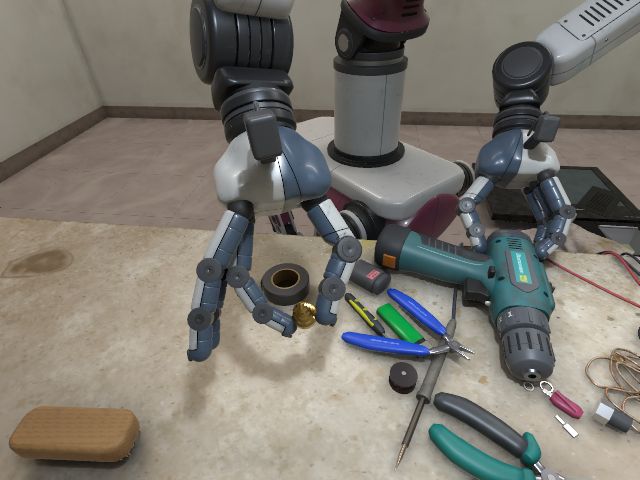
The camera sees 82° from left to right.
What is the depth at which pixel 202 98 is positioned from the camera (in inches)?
103.82

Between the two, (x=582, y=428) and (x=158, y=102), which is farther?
(x=158, y=102)

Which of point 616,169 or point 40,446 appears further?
point 616,169

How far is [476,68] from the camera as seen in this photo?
7.482 ft

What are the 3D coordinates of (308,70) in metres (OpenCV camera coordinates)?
(-0.076, -1.120, 2.422)

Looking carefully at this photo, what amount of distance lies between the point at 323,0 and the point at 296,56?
0.354 metres

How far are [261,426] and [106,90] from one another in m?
3.090

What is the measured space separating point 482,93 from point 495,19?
16.28 inches

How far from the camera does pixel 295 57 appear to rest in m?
2.383

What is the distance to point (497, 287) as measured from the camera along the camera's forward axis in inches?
15.43

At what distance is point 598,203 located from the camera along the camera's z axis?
1.582 meters

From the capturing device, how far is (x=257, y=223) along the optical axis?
5.459 feet

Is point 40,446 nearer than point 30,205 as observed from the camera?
Yes

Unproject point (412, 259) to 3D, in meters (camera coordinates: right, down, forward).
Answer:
(0.112, 0.024, 0.443)

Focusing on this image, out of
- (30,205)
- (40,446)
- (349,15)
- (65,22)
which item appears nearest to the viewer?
(40,446)

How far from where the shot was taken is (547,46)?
1.533 ft

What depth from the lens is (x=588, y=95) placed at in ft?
7.509

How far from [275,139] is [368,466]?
26.5 centimetres

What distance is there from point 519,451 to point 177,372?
1.032ft

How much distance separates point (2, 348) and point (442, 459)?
1.512 ft

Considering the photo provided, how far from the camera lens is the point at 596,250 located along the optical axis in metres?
1.337

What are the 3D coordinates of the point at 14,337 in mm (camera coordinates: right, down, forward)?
(-342, 109, 410)

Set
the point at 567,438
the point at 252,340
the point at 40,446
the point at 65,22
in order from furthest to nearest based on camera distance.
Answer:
the point at 65,22 > the point at 252,340 > the point at 567,438 > the point at 40,446
